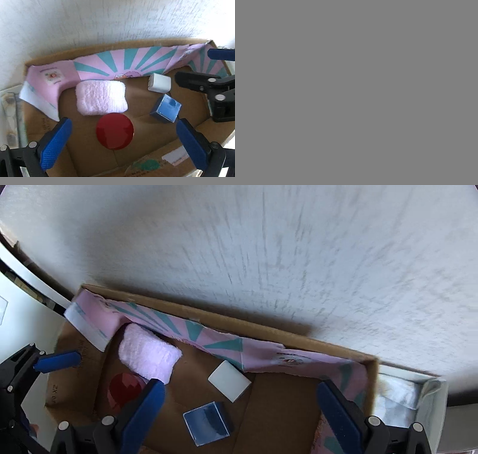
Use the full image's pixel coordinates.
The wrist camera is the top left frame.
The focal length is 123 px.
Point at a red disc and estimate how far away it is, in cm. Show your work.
Location: (115, 131)
Opposite edges: (95, 131), (133, 131)
Size in pixels = 133 − 95 = 38 px
Real size ≈ 4.7 cm
Depth = focal length × real size / size in pixels = 123 × 4.7 / 38 = 15.2 cm
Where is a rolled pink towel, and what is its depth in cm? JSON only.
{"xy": [101, 98], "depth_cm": 16.2}
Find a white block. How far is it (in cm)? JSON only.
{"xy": [159, 82], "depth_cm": 18.7}
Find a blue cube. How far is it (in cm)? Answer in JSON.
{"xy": [166, 108], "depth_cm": 17.3}
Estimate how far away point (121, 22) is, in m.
0.102
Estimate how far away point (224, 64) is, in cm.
14.5
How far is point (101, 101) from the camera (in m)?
0.161
